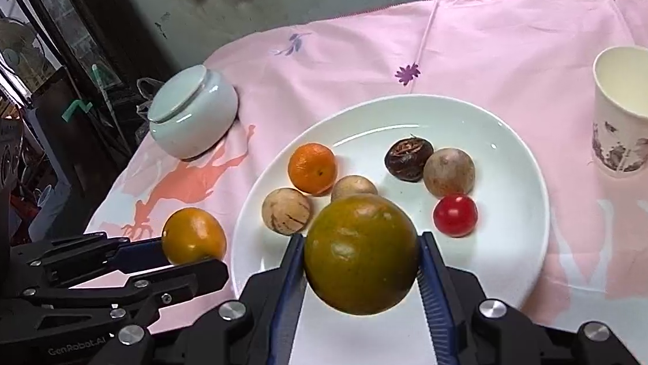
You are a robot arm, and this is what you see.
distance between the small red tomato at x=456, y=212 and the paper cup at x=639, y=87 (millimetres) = 174
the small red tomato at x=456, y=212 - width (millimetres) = 32
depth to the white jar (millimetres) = 421
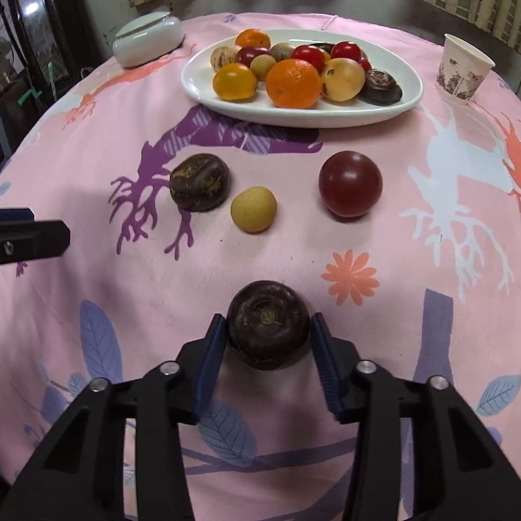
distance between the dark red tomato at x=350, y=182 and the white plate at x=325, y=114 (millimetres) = 58
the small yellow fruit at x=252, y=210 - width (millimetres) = 28
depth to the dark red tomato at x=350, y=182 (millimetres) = 130
